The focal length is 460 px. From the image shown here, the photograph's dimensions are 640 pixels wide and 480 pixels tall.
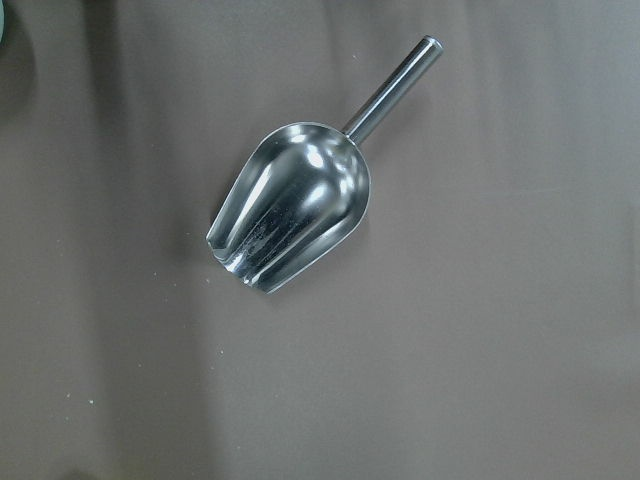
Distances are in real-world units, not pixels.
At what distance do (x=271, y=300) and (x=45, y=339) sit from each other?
0.630 ft

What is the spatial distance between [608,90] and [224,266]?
36.8 cm

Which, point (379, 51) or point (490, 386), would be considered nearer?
point (379, 51)

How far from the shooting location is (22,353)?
38.7 cm

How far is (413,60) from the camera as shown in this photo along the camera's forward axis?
34.3 centimetres

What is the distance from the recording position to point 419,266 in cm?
40.4

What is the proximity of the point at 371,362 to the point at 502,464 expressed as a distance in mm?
157

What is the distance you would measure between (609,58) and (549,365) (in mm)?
277

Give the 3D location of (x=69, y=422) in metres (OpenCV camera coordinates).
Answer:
(-0.215, 0.157, 0.394)

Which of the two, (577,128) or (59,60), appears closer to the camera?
(59,60)

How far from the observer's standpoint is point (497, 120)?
1.311 feet

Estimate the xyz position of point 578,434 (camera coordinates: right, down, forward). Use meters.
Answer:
(0.237, 0.181, 0.425)

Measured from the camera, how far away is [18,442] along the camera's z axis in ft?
1.287

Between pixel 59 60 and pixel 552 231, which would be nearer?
pixel 59 60

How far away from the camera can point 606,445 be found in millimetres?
428

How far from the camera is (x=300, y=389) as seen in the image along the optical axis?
1.330 feet

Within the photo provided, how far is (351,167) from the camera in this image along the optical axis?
14.03 inches

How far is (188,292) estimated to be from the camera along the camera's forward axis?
39.3 cm

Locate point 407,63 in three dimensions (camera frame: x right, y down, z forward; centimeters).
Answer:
(6.4, -13.1, 34.5)

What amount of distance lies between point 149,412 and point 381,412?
20.2cm

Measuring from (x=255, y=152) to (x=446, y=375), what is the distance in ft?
0.839
